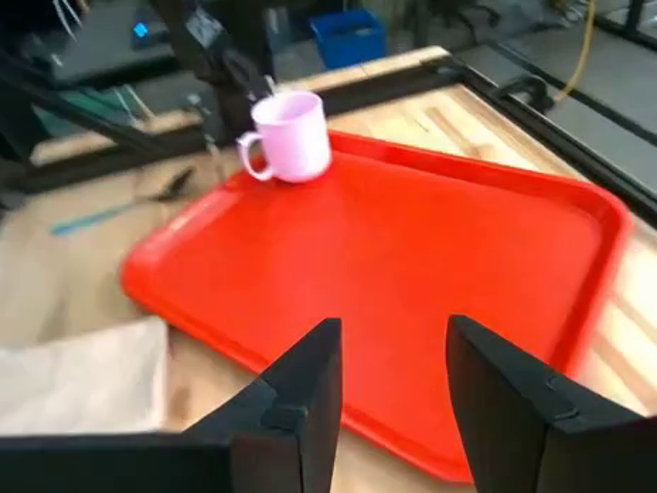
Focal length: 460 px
Going by the photo, to move the tray at (426, 235) to where the mug at (288, 114) is, would you go right or left?
left
Is the mug at (288, 114) less broad than 20cm? True or false?
true
If someone slid the tray at (426, 235) over to the mug at (288, 114), would it travel up or down in the frame?
up
